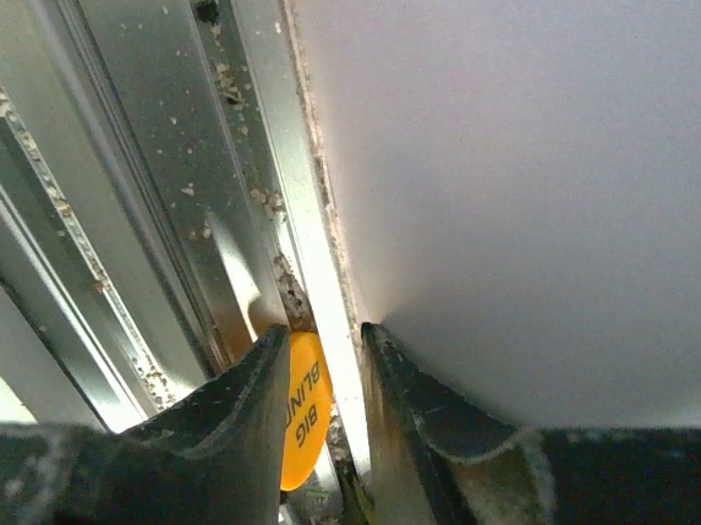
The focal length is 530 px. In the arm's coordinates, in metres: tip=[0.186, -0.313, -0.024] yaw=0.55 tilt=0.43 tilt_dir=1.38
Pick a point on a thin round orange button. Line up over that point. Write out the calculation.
Thin round orange button: pixel (308, 400)
Spot straight below the gripper: (308, 298)
Error right in the picture ≈ -0.005 m
Error up in the picture ≈ -0.027 m
Picture right, in the arm's axes = (cos(yaw), sin(yaw)) = (cos(0.55), sin(0.55)) = (0.853, 0.523)
Picture up, in the arm's axes = (-sin(yaw), cos(yaw)) = (-0.523, 0.853)
Move = error right × picture right + error up × picture up = -0.005 × (0.853, 0.523) + (-0.027) × (-0.523, 0.853) = (0.010, -0.026) m
Goal = tip + move = (0.186, -0.313) + (0.010, -0.026) = (0.196, -0.339) m
Distance to move = √(0.010² + (-0.026)²) = 0.028 m
Already lined up (within 0.02 m)? 0.028 ≥ 0.02, so no
